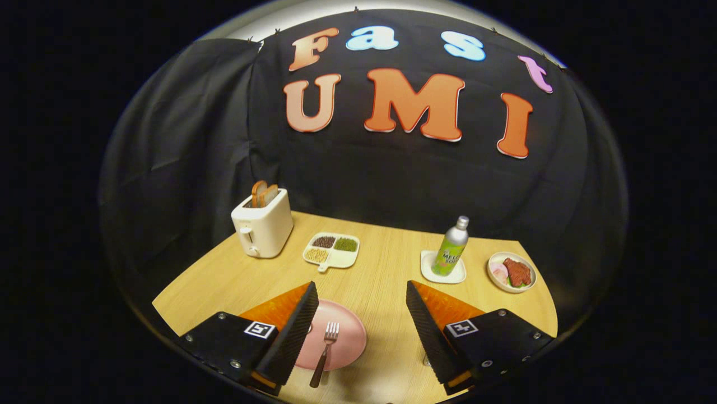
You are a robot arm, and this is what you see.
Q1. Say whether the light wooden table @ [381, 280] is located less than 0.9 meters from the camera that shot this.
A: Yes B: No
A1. A: Yes

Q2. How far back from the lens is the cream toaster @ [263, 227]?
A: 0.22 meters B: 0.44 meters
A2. B: 0.44 meters

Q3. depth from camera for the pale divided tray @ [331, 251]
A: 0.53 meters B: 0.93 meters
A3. A: 0.53 meters

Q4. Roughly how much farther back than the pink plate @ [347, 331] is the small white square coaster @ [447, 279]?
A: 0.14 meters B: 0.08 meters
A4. A: 0.14 meters

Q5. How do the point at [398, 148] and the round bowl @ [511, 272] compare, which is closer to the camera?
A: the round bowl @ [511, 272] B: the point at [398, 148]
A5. A: the round bowl @ [511, 272]

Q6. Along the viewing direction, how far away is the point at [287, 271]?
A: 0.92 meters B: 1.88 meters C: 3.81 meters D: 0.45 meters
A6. D: 0.45 meters

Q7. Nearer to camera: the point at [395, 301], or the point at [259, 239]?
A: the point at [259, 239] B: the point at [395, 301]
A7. B: the point at [395, 301]

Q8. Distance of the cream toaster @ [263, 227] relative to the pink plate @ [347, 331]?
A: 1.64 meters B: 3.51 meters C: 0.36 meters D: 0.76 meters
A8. C: 0.36 meters

